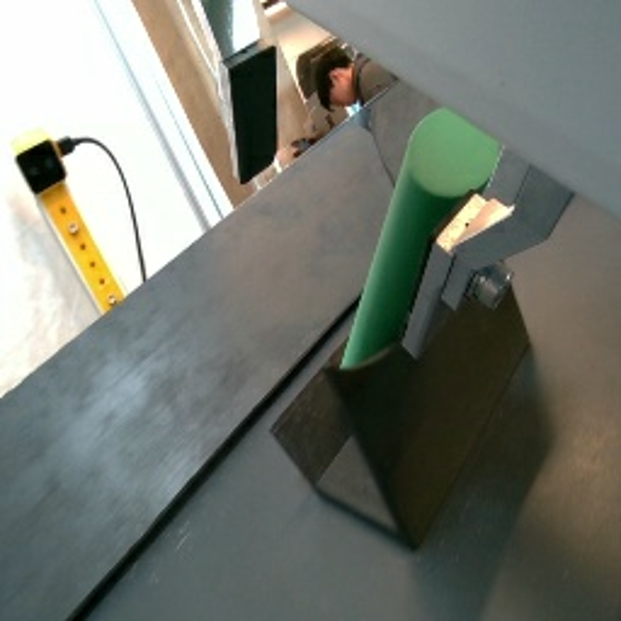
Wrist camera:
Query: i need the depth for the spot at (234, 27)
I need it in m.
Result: I'd estimate 0.164 meters.
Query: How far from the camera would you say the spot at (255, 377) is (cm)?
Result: It's roughly 38.9 centimeters from the lens.
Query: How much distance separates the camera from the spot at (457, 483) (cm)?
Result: Maybe 17.9 centimeters.
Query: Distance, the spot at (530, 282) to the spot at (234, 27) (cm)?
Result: Roughly 22.5 centimeters.
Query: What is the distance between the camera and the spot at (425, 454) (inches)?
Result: Maybe 6.8 inches.
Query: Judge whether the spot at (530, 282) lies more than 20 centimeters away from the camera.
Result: Yes.
